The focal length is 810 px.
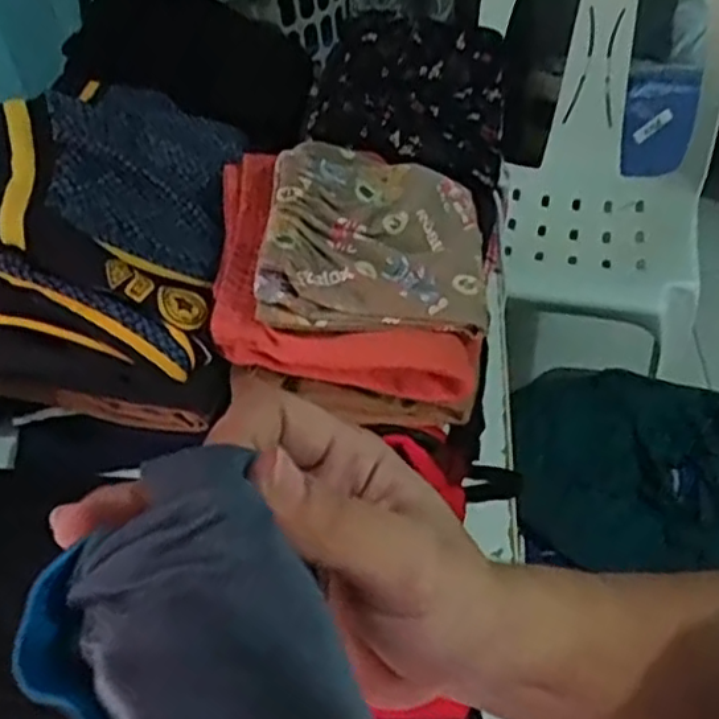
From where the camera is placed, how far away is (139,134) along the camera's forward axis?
2.215 feet

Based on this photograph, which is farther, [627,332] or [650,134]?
[650,134]

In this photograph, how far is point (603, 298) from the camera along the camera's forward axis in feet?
3.987

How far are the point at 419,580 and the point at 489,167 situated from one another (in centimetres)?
58.2

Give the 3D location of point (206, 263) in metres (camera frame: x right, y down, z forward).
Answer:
(-0.125, -0.078, 0.663)

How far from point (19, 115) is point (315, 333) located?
0.292 meters

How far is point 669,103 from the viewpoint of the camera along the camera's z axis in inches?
56.69

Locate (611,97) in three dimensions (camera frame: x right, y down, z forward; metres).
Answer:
(0.378, -0.394, 1.222)

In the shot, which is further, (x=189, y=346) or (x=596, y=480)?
(x=596, y=480)

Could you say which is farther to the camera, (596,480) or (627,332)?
(627,332)

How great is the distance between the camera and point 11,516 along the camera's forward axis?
2.196ft

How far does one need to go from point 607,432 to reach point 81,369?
1.903 ft

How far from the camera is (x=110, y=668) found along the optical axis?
157 mm

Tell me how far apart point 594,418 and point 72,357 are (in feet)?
1.894

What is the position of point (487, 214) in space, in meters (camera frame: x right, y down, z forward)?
(0.113, -0.128, 0.722)

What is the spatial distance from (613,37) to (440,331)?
750 mm

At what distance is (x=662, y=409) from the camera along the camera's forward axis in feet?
3.162

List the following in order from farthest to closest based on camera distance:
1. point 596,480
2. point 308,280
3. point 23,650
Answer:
point 596,480 → point 308,280 → point 23,650

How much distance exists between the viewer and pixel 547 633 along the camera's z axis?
242 millimetres

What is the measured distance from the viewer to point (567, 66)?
1.269 m

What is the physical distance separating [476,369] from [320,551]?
0.430 m

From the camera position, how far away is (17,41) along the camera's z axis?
3.616 feet

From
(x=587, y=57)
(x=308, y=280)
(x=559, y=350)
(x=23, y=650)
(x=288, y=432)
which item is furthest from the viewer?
(x=559, y=350)
